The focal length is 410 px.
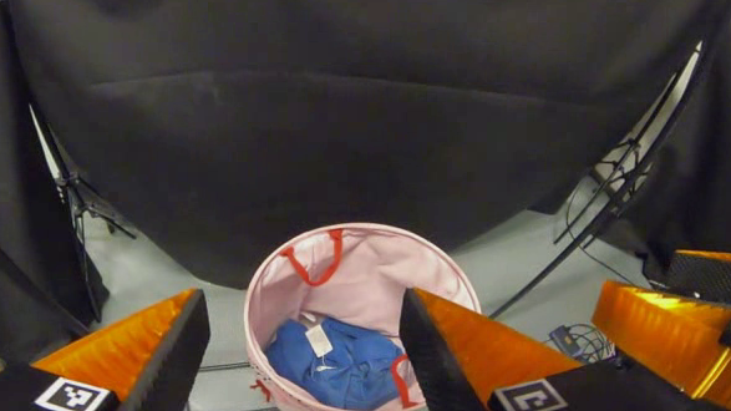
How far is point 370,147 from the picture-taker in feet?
2.376

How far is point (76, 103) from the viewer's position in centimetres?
51.5

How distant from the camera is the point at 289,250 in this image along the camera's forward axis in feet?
2.019

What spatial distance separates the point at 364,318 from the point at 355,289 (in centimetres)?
7.9

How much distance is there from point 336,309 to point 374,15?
0.617m

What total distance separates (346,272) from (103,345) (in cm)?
65.6

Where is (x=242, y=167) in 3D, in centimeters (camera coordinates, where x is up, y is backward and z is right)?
(7.6, -70.2, -22.5)

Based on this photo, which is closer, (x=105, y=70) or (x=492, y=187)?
(x=105, y=70)

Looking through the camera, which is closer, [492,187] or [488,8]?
[488,8]

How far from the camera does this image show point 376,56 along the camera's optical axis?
57.6cm

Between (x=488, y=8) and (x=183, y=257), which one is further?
(x=183, y=257)

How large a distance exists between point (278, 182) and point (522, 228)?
911 millimetres

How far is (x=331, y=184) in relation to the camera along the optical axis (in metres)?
0.784

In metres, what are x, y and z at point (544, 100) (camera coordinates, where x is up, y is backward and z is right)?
(0.213, -0.692, 0.354)

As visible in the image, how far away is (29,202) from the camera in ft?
1.765

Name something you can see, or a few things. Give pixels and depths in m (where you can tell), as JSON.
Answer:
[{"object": "crumpled blue garment", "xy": [339, 363]}, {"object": "round pink laundry hamper", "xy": [370, 269], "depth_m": 0.750}]

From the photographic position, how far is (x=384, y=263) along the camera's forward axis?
0.734 meters

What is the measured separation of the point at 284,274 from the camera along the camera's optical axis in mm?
633
